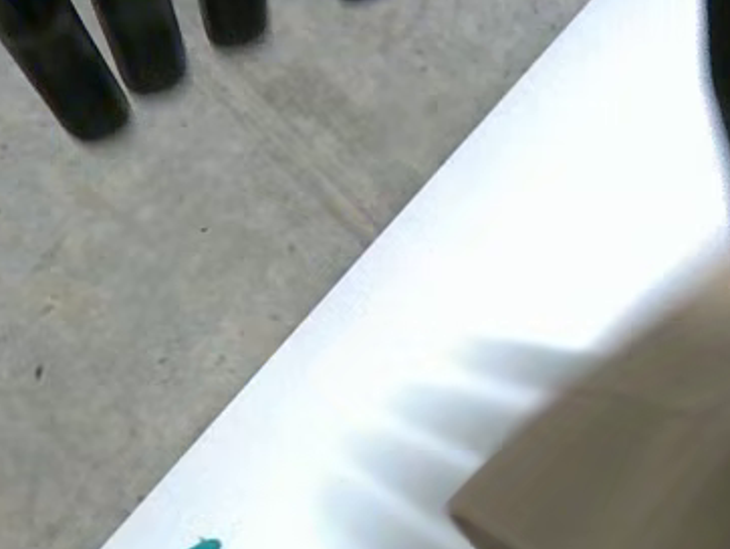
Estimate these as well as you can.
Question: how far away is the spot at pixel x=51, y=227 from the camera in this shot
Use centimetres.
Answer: Roughly 48.1 centimetres from the viewpoint.

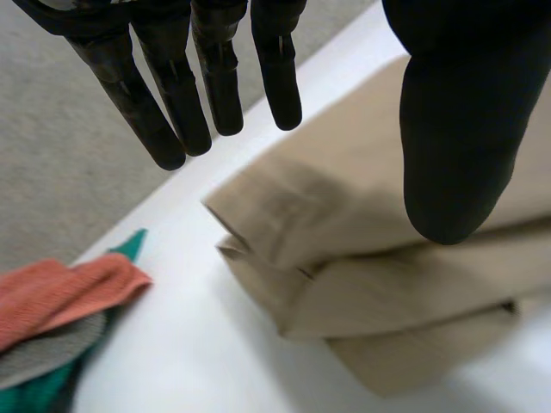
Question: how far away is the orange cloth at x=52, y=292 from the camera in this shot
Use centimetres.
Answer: Roughly 28.6 centimetres from the viewpoint.

